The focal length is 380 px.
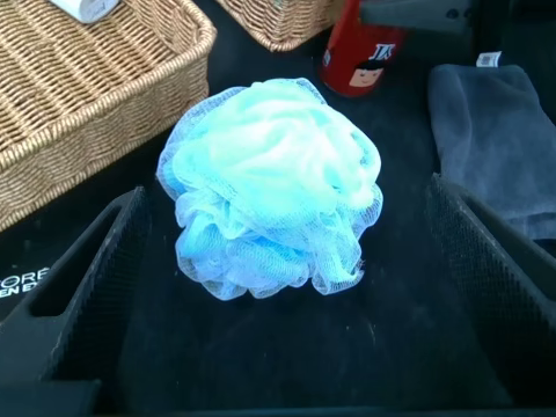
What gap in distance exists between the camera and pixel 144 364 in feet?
0.78

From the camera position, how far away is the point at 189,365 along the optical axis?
241mm

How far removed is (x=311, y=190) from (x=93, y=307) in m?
0.14

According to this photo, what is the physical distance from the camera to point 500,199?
322mm

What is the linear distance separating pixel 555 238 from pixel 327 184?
0.24 meters

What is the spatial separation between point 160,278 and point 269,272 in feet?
0.29

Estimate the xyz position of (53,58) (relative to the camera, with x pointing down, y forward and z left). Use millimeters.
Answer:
(-127, 302, 189)

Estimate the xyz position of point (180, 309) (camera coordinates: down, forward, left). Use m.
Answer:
(0.070, 0.254, 0.067)

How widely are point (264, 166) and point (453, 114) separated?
23.9cm

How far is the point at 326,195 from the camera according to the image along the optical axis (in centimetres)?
20.2

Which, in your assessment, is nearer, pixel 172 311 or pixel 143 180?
pixel 172 311

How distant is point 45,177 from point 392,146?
0.914ft

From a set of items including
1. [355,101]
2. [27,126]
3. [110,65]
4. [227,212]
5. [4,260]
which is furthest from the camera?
[355,101]

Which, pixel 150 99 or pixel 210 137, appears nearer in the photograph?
pixel 210 137

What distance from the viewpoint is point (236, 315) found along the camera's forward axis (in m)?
0.26

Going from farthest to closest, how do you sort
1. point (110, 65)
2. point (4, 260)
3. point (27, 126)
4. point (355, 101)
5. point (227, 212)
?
point (355, 101)
point (110, 65)
point (27, 126)
point (4, 260)
point (227, 212)

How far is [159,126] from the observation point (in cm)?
29.3

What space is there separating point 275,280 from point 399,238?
0.13m

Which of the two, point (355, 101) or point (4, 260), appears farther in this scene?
point (355, 101)

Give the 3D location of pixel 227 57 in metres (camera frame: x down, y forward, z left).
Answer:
(-0.142, 0.348, 0.048)

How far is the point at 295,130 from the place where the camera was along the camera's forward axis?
8.07 inches

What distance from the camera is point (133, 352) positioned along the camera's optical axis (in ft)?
0.78

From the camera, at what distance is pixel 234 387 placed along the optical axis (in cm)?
24.2
